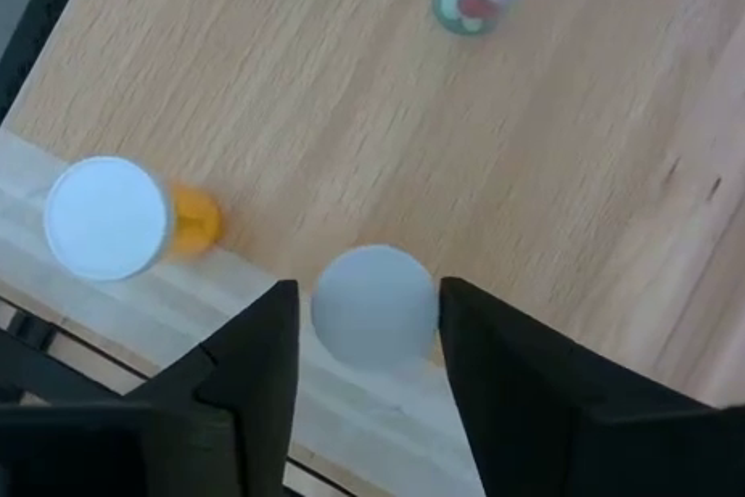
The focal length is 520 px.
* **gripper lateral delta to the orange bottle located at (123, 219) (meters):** left: 0.050
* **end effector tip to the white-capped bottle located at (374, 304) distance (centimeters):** 0.9
